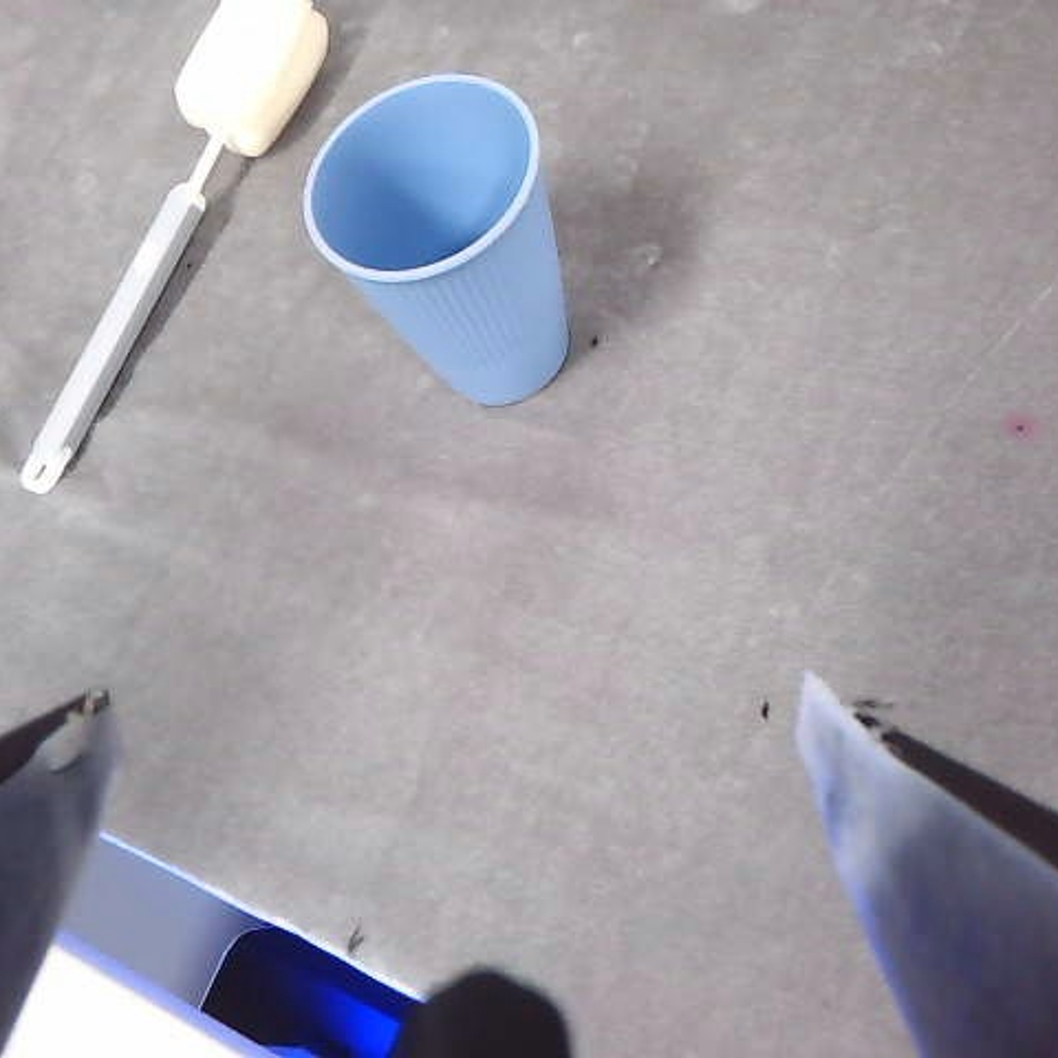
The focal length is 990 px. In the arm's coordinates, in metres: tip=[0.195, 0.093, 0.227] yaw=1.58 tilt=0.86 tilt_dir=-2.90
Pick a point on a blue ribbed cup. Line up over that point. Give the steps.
Blue ribbed cup: pixel (424, 188)
Going straight down, the gripper lands at: (642, 899)
Gap right in the picture ≈ -0.057 m
Gap up in the picture ≈ 0.248 m
Picture right, in the arm's axes = (cos(yaw), sin(yaw)) = (cos(1.58), sin(1.58)) = (-0.009, 1.000)
Picture up, in the arm's axes = (-sin(yaw), cos(yaw)) = (-1.000, -0.009)
Move = gap right * picture right + gap up * picture up = -0.057 * (-0.009, 1.000) + 0.248 * (-1.000, -0.009) = (-0.247, -0.059) m
Target = tip + move = (0.195, 0.093) + (-0.247, -0.059) = (-0.052, 0.034) m
Length of the move = sqrt((-0.247)^2 + (-0.059)^2) = 0.254 m
Lined up to begin with (within 0.02 m)? 0.254 >= 0.02, so no
